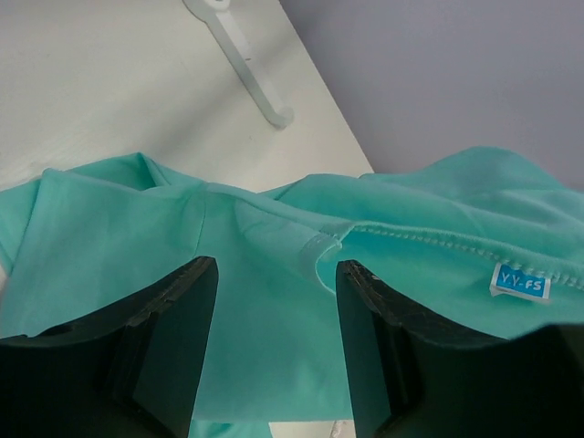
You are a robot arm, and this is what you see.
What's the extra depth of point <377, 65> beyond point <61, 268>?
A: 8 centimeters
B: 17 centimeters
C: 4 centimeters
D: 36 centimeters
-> D
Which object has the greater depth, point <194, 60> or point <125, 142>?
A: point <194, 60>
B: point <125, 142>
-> A
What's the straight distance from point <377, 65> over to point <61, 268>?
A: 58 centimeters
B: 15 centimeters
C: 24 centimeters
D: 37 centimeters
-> A
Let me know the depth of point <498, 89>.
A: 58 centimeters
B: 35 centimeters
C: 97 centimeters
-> A
